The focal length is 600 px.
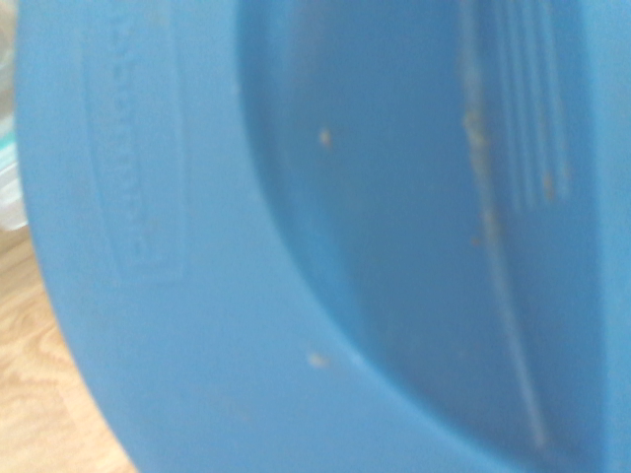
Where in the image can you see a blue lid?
[295,245]

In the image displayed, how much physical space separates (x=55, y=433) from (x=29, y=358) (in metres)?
0.04

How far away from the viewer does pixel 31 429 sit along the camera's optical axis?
299 millimetres

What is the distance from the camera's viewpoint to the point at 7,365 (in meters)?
0.30

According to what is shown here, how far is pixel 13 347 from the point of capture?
0.30 meters

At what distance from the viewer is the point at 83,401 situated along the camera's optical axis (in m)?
0.30

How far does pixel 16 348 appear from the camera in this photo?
0.30 metres

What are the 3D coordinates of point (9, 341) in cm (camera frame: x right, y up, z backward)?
(-15.4, -5.5, -30.3)

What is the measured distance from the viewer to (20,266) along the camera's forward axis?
0.31m

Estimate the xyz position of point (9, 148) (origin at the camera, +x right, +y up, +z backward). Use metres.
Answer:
(-0.121, 0.033, -0.237)

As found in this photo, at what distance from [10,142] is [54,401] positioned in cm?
13.5

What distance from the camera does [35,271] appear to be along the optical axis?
305mm

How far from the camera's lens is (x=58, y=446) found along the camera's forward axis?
29.7 cm

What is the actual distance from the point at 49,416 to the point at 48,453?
0.059ft
